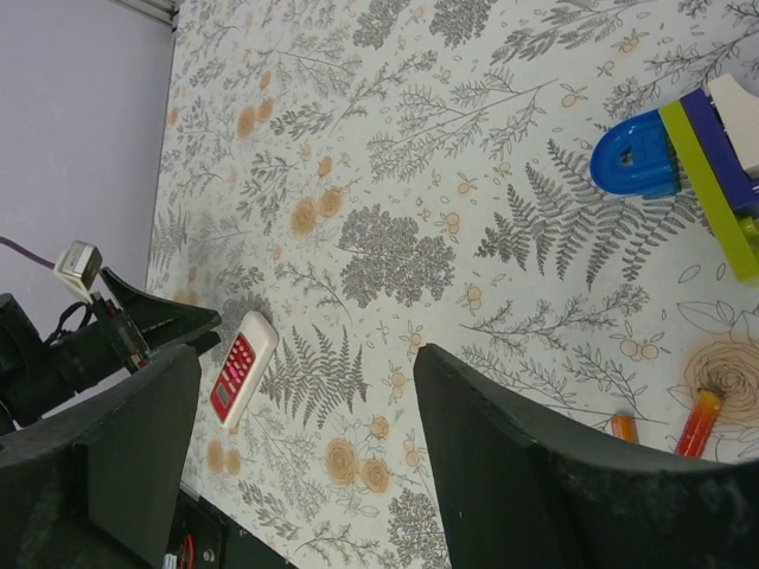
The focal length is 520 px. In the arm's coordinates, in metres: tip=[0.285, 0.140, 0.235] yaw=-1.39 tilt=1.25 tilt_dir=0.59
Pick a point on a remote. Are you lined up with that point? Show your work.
Remote: at (254, 344)
Spot straight below the gripper: (614, 365)
Gap right in the picture ~ -0.342 m
Gap up in the picture ~ 0.033 m
Picture right, in the arm's axes = (cos(yaw), sin(yaw)) = (cos(-1.39), sin(-1.39)) = (0.180, -0.984)
Picture up, in the arm's axes = (-sin(yaw), cos(yaw)) = (0.984, 0.180)
Move = gap right * picture right + gap up * picture up = -0.342 * (0.180, -0.984) + 0.033 * (0.984, 0.180) = (-0.029, 0.342) m
Goal = tip + move = (0.285, 0.140) + (-0.029, 0.342) = (0.256, 0.482) m
Distance to move = sqrt((-0.029)**2 + 0.342**2) = 0.343 m
Lined up (within 0.02 m)? 0.343 >= 0.02, so no
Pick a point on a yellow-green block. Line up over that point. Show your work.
Yellow-green block: at (753, 263)
Spot straight below the gripper: (614, 365)
Gap right in the picture ~ 0.073 m
Gap up in the picture ~ 0.043 m
Picture right, in the arm's axes = (cos(yaw), sin(yaw)) = (cos(-1.39), sin(-1.39)) = (0.180, -0.984)
Picture up, in the arm's axes = (-sin(yaw), cos(yaw)) = (0.984, 0.180)
Move = gap right * picture right + gap up * picture up = 0.073 * (0.180, -0.984) + 0.043 * (0.984, 0.180) = (0.055, -0.064) m
Goal = tip + move = (0.285, 0.140) + (0.055, -0.064) = (0.340, 0.076) m
Distance to move = sqrt(0.055**2 + (-0.064)**2) = 0.084 m
Lined up to begin with (within 0.02 m)? 0.084 >= 0.02, so no
